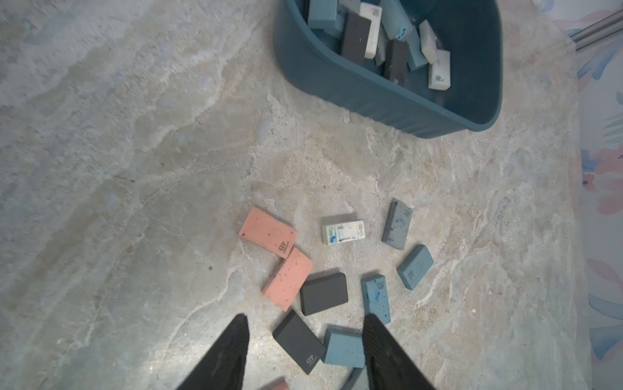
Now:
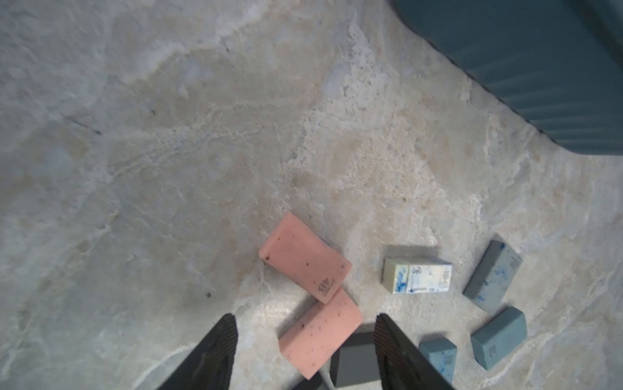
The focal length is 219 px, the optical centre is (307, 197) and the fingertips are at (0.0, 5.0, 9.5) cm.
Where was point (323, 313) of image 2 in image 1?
[286, 264]
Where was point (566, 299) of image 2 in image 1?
[459, 233]
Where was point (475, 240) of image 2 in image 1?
[380, 204]
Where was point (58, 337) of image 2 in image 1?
[119, 310]
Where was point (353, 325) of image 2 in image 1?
[307, 270]
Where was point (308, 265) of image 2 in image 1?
[269, 234]
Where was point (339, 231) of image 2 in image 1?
[287, 213]
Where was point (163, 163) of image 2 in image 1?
[172, 191]
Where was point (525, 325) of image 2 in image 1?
[429, 254]
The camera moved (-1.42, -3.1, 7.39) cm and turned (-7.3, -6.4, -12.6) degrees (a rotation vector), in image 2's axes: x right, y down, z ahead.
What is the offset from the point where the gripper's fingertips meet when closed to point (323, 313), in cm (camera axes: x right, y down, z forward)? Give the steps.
In image 1: (286, 264)
Lens distortion: small
Without the rotation = (286, 264) rotated by (7.3, 6.4, 12.6) degrees = (300, 231)
Parallax in y = 231 - 313 = -82 px
Pixels from centre = 231 - 197 = 34 px
Depth = (focal length * move down - pixels from centre * move ahead) / parallax = (219 * (-3.1) - 34 * 7.39) / (-82) = (-678.9 - 251.26) / (-82) = -930.16 / (-82) = 11.3 cm
Right of the camera ~ 0.9 cm
Down from the camera ~ 5.6 cm
Offset = (right, down, depth) - fingertips = (0.9, 5.6, 11.3) - (0.0, 5.0, 9.5) = (0.9, 0.6, 1.8) cm
Between the fingers? maybe
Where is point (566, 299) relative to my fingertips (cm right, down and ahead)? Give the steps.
In image 1: (459, 233)
Lens distortion: small
Without the rotation = (459, 233) rotated by (7.3, 6.4, 12.6) degrees = (484, 244)
Parallax in x = 484 - 566 = -82 px
Pixels from centre = 484 - 307 = 177 px
Depth = (focal length * move right - pixels from centre * move ahead) / parallax = (219 * (-1.42) - 177 * 7.39) / (-82) = (-310.98 - 1308.03) / (-82) = -1619.01 / (-82) = 19.7 cm
Right of the camera ~ 23.5 cm
Down from the camera ~ 8.6 cm
Offset = (right, down, depth) - fingertips = (23.5, 8.6, 19.7) - (0.0, 5.0, 9.5) = (23.5, 3.6, 10.2) cm
Between the fingers? no
